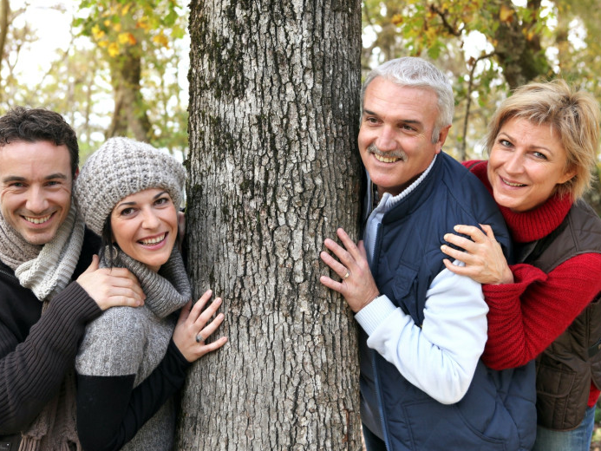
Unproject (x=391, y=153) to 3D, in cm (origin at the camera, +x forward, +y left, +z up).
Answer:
(236, -38, 30)

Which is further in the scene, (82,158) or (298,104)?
(82,158)

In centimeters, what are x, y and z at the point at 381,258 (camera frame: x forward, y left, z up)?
(241, -34, -14)

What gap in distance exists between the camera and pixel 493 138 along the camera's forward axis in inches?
108

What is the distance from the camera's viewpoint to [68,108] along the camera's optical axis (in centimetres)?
1532

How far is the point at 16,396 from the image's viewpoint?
2123 mm

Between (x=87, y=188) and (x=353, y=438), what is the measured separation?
1.52 metres

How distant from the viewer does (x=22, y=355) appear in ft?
7.10

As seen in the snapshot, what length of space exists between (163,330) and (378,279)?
37.9 inches

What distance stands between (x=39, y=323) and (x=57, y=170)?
26.6 inches

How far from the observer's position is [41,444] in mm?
2334

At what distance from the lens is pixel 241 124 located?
91.4 inches

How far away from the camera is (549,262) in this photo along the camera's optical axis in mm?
2444

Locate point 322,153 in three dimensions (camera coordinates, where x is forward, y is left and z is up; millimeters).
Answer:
(2347, -90, 301)

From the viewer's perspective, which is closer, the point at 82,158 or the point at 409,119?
the point at 409,119

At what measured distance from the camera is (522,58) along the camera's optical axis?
5.65 metres

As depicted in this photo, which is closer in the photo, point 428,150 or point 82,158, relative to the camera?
point 428,150

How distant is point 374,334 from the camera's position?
2.28 m

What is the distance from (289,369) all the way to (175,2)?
4.11 meters

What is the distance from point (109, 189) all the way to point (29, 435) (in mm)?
1080

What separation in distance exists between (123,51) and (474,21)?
330 inches
